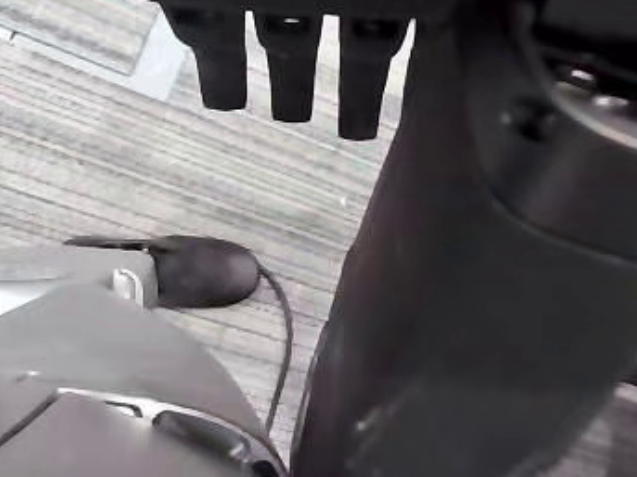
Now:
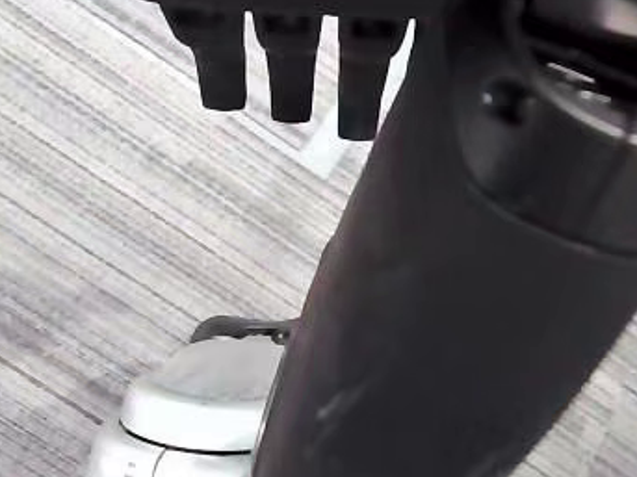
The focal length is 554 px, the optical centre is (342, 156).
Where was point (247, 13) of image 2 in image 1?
on the gripper
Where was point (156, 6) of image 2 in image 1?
on the gripper
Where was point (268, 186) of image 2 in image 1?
moved
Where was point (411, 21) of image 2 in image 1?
on the gripper
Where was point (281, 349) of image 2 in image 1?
moved
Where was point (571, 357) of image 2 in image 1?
out of view
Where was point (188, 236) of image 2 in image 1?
moved
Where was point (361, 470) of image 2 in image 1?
on the gripper
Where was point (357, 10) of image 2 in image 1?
on the gripper
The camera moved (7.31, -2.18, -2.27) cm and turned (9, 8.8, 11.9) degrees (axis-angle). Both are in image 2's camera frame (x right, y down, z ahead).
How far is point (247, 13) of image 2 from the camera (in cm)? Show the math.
Same point in image 1: it moves with the camera, so can't triangulate
Estimated depth ~ 6.7 cm
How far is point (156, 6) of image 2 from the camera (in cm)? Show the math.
Same point in image 1: it moves with the camera, so can't triangulate
Estimated depth ~ 5.8 cm
